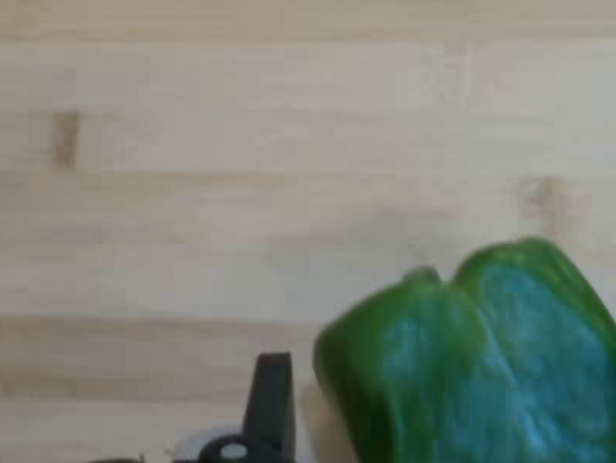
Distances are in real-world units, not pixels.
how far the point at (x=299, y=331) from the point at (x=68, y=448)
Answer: approximately 7.3 centimetres
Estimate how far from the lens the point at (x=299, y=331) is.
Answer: approximately 27.3 centimetres
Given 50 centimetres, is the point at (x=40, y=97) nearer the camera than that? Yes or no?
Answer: yes
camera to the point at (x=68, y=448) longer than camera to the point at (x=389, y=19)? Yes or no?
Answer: no
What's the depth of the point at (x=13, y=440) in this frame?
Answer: approximately 27.1 centimetres
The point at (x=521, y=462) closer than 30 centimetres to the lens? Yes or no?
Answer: yes
